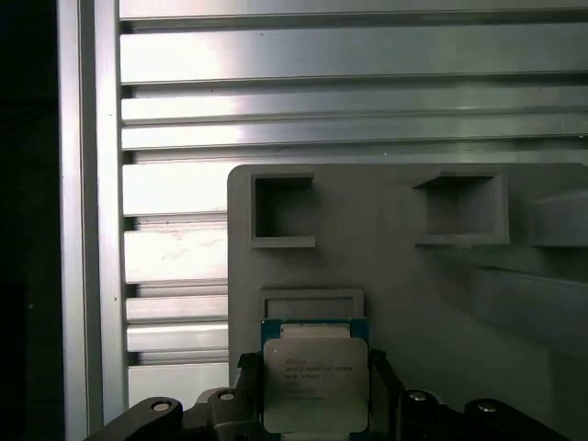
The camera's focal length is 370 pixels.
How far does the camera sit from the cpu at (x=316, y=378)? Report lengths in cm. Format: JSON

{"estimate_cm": 14.5}

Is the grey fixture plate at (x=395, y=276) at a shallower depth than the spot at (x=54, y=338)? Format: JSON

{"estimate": true}

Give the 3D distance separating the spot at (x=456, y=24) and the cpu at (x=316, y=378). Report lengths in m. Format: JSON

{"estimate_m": 0.221}

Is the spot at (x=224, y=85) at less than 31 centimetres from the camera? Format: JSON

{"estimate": true}

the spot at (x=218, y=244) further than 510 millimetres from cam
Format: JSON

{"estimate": false}

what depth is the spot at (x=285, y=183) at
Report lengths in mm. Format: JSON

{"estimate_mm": 189}

